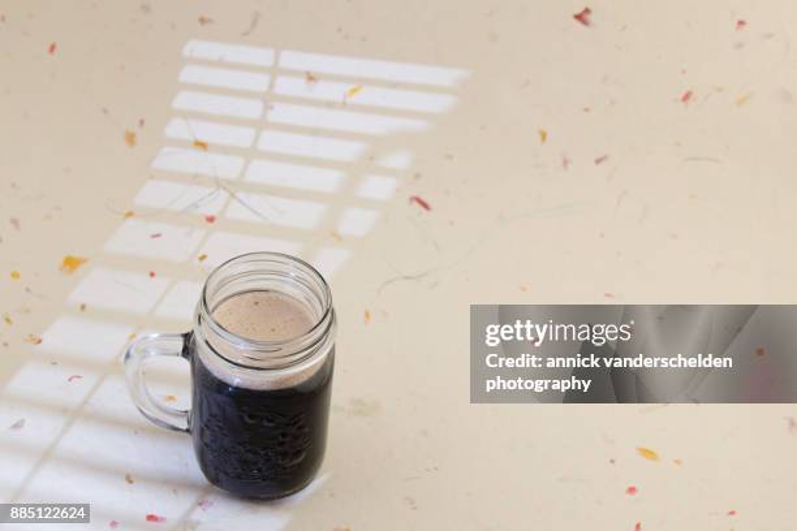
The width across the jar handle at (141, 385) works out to 4cm.
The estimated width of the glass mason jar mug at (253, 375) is 12cm.
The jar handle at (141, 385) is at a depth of 113cm.
